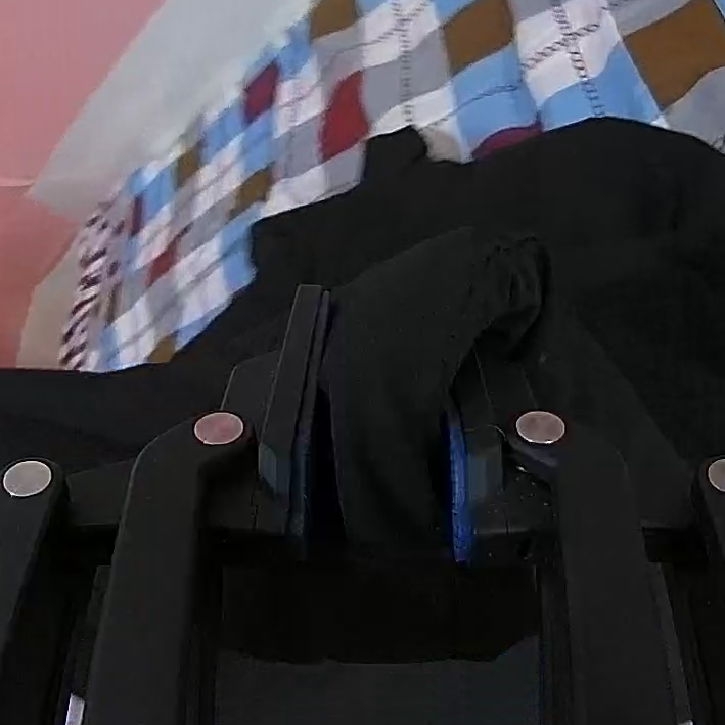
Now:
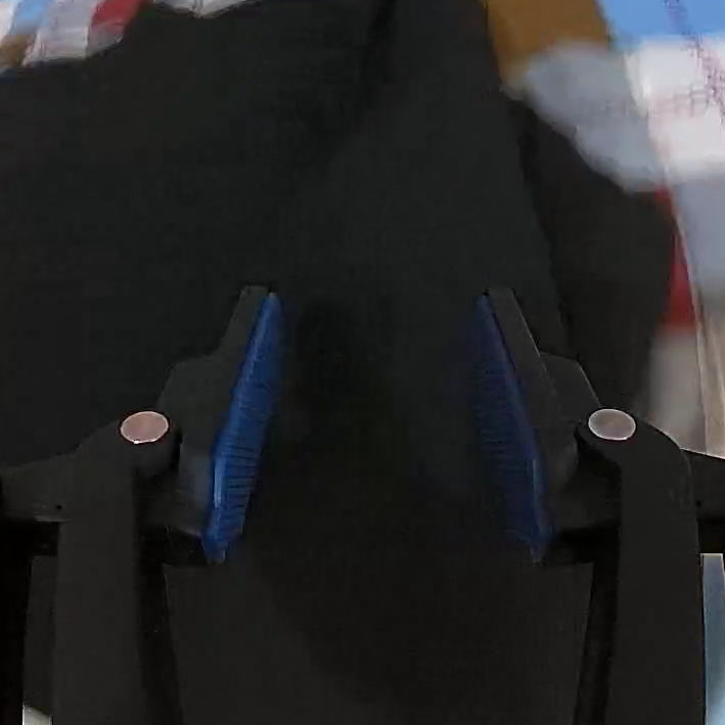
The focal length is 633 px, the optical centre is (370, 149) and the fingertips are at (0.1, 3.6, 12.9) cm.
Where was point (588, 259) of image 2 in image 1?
out of view
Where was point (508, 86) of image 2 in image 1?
[670, 117]
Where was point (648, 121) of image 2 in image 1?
out of view
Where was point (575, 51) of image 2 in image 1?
[715, 68]
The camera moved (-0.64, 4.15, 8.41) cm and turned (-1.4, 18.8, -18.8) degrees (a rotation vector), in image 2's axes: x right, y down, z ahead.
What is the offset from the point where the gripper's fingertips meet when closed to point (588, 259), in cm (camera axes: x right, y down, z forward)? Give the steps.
Match in image 1: out of view, so can't triangulate
Depth by eye ≈ 19.6 cm
Right of the camera ≈ 7.1 cm
Down from the camera ≈ 3.6 cm
From the fingertips = (right, down, depth) - fingertips = (7.1, 3.6, 19.6) - (0.1, 3.6, 12.9) = (7.0, 0.0, 6.7) cm
Between the fingers? no
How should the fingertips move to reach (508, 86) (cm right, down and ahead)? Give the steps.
Match in image 1: (670, 117)
Lens distortion: too large to triangulate
Depth by eye ≈ 30.1 cm
Right of the camera = (x - centre x) · depth / focal length = (508 - 370) · 30.1 / 633 = 6.6 cm
Down from the camera = (y - centre y) · depth / focal length = (86 - 149) · 30.1 / 633 = -3.0 cm
From the fingertips = (right, down, depth) - fingertips = (6.6, -3.0, 30.1) - (0.1, 3.6, 12.9) = (6.5, -6.6, 17.2) cm
Between the fingers? no
